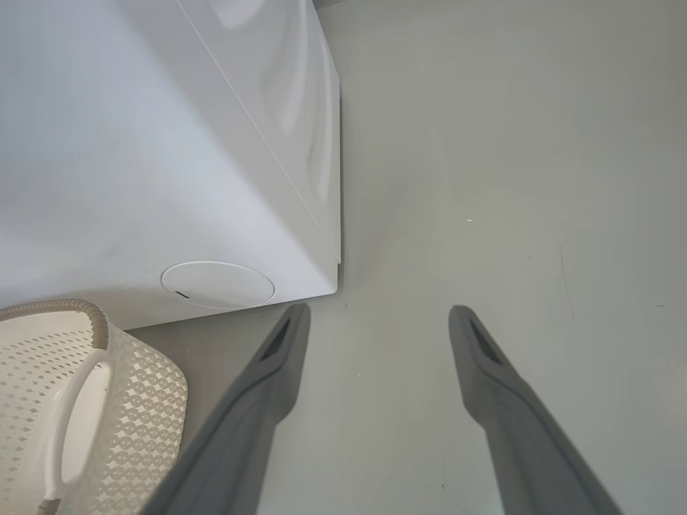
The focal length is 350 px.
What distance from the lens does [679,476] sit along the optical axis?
0.725 ft

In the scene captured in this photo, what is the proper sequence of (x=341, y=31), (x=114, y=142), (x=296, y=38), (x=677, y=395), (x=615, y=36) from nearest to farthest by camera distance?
(x=114, y=142) < (x=677, y=395) < (x=296, y=38) < (x=615, y=36) < (x=341, y=31)

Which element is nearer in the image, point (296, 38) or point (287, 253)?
point (287, 253)

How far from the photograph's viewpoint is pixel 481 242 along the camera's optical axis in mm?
366

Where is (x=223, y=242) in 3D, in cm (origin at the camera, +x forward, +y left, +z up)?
(29.4, 9.7, 1.3)

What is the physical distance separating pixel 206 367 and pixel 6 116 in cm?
30.5

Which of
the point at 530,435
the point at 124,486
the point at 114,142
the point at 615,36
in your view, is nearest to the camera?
the point at 530,435

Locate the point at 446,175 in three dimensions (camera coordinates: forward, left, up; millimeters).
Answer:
(423, -130, 102)

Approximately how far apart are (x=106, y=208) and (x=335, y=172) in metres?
0.256

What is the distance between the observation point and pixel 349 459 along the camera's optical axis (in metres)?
0.311

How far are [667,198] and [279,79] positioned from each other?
0.390m

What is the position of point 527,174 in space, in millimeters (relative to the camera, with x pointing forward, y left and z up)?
(384, -213, 95)

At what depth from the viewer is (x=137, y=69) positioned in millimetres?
169

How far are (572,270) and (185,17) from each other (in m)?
0.361

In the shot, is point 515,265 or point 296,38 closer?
point 515,265

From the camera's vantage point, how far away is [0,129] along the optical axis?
19.4cm

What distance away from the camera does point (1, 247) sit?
294 millimetres

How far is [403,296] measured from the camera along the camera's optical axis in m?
0.367

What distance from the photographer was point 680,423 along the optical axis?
0.767 ft

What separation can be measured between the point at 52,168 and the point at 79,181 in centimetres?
1.5

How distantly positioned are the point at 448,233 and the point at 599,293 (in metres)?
0.156

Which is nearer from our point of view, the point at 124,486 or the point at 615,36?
the point at 124,486

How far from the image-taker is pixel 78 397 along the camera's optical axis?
284 mm
